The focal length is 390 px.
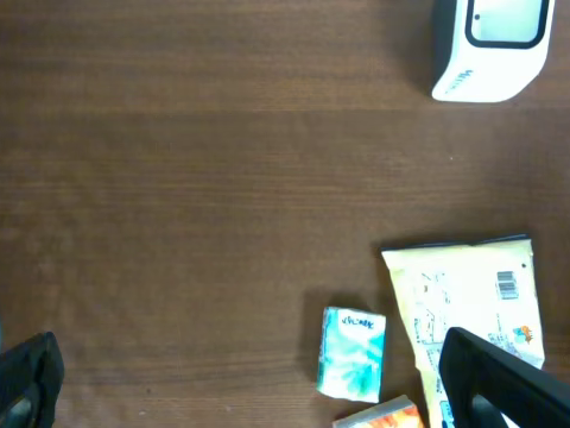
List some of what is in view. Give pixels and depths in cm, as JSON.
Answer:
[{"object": "pale yellow pouch", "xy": [462, 296], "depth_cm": 35.9}, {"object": "small black barcode", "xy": [511, 283], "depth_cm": 36.4}, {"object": "white scanner", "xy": [491, 54], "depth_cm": 37.0}]

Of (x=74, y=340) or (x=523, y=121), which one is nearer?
(x=74, y=340)

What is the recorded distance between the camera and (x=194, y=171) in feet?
1.279

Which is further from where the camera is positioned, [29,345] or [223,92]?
[223,92]

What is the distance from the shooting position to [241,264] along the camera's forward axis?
378mm

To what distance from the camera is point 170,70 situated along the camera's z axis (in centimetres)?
40.7

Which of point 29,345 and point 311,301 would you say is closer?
point 29,345

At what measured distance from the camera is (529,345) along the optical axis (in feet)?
1.162

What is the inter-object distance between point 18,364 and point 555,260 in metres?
0.468

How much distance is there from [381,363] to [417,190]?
17.5 cm

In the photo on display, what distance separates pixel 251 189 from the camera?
0.392m

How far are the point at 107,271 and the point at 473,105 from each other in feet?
1.377

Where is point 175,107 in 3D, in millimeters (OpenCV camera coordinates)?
(-117, -112, 400)

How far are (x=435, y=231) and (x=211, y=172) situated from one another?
0.234 meters

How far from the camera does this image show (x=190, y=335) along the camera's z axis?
1.184 ft

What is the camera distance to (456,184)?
16.28 inches

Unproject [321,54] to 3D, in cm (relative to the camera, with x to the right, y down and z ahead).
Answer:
(3.9, -17.5, 42.6)

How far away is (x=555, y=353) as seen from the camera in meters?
0.391
